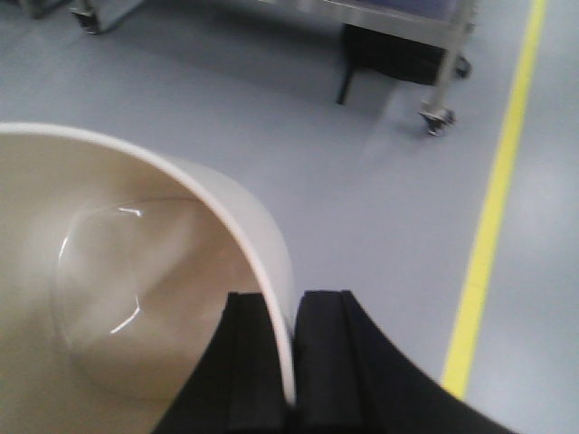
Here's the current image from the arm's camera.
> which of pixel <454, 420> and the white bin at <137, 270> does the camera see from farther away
white bin at <137, 270>
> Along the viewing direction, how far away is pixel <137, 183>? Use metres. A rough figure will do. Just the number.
0.17
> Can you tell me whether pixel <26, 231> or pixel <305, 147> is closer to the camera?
pixel <26, 231>
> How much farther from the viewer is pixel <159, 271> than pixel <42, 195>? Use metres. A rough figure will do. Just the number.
0.03
